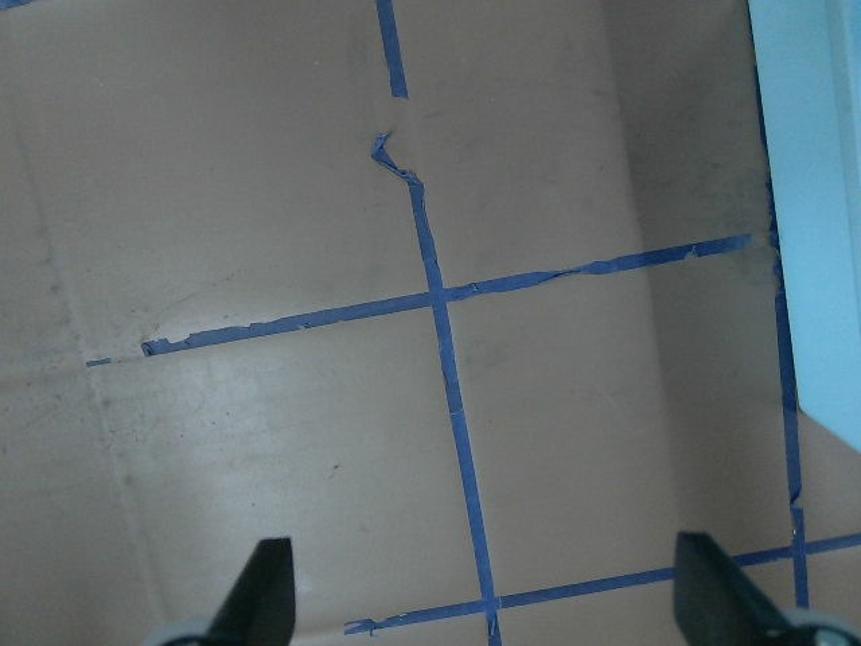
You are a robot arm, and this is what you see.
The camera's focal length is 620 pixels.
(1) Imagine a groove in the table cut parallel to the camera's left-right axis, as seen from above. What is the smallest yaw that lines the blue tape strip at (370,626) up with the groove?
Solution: 10 deg
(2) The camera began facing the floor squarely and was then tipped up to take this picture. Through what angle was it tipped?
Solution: 10 deg
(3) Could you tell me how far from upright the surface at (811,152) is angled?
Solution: 5 deg
